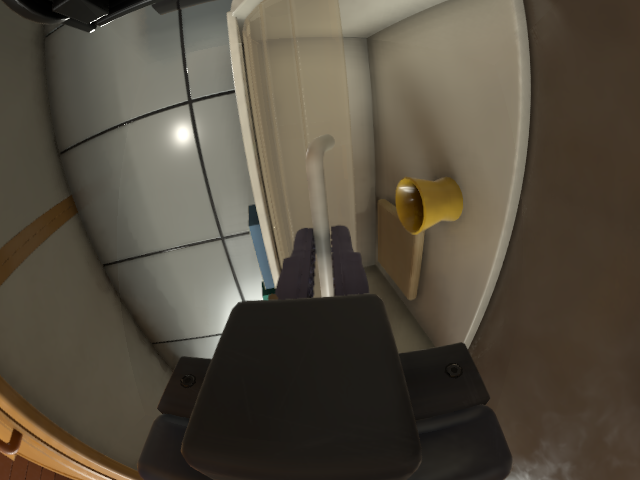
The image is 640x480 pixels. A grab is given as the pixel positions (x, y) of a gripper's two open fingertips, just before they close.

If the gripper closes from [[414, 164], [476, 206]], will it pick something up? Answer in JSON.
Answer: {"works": false, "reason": "blocked"}

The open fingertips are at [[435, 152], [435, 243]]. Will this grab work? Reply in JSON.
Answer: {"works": true}

